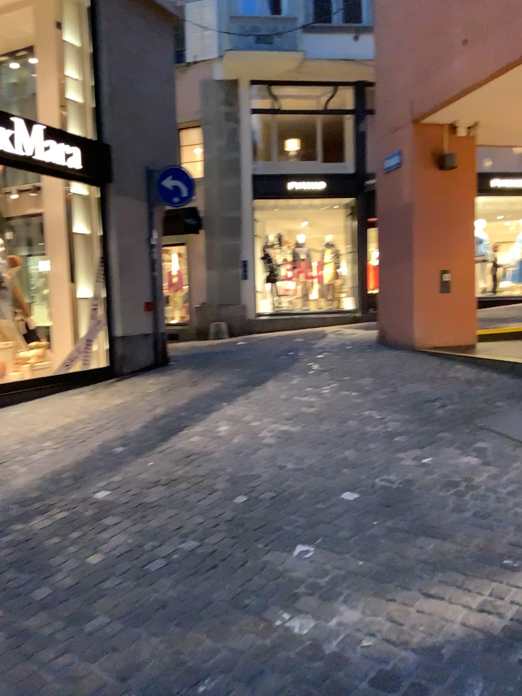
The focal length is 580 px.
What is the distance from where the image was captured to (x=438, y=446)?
3.83 metres

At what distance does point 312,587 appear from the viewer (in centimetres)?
228

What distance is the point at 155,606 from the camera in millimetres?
2264

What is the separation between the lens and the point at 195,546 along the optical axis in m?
2.73

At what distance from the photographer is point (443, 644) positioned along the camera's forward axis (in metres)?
1.85

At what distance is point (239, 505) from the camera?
3152mm

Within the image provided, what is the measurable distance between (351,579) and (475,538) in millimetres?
627

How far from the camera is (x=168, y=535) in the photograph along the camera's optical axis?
2881 millimetres

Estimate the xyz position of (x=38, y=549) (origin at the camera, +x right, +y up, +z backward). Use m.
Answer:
(-1.11, -1.05, -2.89)

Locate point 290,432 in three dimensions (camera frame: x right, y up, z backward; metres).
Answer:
(0.24, -0.71, -4.47)

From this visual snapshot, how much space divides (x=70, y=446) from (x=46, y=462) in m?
0.36

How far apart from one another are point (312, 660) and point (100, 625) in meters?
0.84

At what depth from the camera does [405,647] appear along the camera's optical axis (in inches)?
73.1

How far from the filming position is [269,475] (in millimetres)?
3566

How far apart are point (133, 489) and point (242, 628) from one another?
1673mm

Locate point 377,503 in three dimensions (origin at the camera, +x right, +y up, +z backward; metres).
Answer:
(0.62, -0.85, -3.01)
